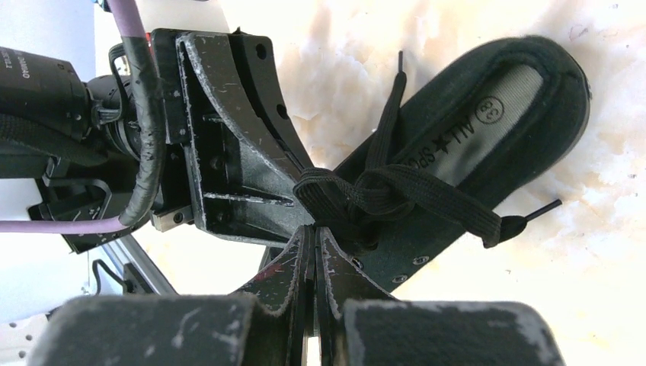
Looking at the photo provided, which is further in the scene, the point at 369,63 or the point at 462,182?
the point at 369,63

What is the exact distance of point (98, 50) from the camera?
50.4 centimetres

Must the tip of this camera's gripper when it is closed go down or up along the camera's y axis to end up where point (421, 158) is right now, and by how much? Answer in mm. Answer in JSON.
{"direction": "up", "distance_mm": 35}

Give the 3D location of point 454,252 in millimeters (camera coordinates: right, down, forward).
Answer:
(79, 40, 197)

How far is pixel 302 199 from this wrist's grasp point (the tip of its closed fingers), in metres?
0.015

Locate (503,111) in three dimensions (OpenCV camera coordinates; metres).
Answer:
(0.084, -0.034, 0.151)

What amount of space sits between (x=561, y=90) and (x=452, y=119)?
0.045 metres

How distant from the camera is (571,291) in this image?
16.1 cm

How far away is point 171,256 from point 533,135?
1.477 feet

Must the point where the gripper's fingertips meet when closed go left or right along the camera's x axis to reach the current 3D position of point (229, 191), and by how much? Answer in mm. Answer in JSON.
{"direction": "left", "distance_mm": 45}

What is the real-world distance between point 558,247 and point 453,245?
53 mm

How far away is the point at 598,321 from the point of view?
0.156 metres

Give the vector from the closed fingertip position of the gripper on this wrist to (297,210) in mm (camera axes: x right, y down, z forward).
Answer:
(-8, -8, 7)

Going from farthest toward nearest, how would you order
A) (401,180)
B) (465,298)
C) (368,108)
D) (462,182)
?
(368,108) → (465,298) → (462,182) → (401,180)

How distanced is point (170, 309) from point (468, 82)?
6.28 inches

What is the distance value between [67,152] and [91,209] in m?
0.052

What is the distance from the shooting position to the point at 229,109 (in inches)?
5.87

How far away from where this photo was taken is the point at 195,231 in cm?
39.7

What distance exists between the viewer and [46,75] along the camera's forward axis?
169mm

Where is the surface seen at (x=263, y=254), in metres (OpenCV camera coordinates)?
(-0.055, 0.063, 0.301)

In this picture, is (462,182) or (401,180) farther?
(462,182)

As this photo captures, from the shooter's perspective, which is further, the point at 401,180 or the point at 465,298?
the point at 465,298

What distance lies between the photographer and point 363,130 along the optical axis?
223 mm

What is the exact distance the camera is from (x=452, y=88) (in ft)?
0.521

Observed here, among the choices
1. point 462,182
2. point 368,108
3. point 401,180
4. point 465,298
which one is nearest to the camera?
point 401,180

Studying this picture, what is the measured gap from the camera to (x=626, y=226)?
14.4cm

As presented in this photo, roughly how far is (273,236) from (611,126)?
6.34 inches
